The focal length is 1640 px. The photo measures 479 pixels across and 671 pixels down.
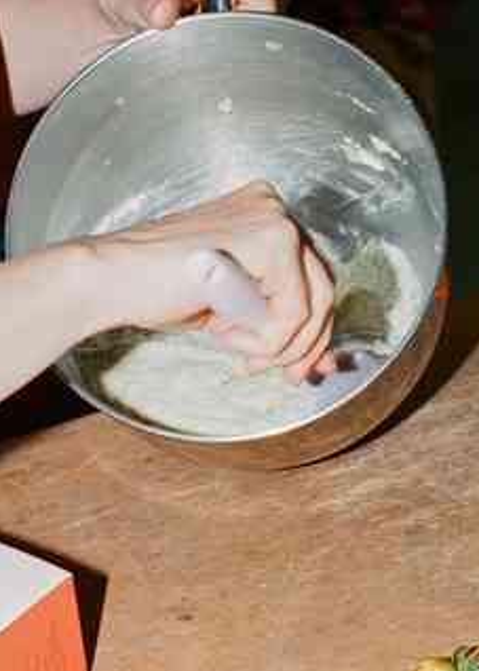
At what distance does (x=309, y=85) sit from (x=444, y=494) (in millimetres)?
273

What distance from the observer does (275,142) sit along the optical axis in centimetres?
112

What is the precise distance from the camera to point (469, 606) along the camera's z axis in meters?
0.94

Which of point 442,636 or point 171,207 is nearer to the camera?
point 442,636

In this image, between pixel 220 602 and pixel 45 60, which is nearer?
pixel 220 602

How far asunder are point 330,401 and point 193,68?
0.24 meters

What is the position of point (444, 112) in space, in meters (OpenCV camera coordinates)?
(0.51, -0.55, 4.08)

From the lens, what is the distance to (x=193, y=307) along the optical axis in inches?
33.8

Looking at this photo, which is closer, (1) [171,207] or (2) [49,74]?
(1) [171,207]

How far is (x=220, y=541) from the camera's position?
1.01 meters

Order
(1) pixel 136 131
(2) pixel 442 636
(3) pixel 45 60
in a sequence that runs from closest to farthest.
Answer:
(2) pixel 442 636
(1) pixel 136 131
(3) pixel 45 60

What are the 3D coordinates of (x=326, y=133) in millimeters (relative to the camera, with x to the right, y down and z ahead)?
(57, -132, 1081)

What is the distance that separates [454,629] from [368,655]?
5 centimetres

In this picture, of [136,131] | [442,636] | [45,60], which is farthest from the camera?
[45,60]

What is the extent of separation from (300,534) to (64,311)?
246mm

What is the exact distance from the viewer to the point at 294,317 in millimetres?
877

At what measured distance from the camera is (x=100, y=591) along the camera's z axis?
3.20 ft

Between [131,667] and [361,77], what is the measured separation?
0.38 metres

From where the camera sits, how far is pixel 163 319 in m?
0.86

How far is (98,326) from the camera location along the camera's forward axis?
86cm

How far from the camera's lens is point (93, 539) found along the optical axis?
102cm

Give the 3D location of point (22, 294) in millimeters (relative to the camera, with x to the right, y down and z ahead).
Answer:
(-112, -21, 840)

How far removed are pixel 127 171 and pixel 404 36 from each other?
1.53 meters
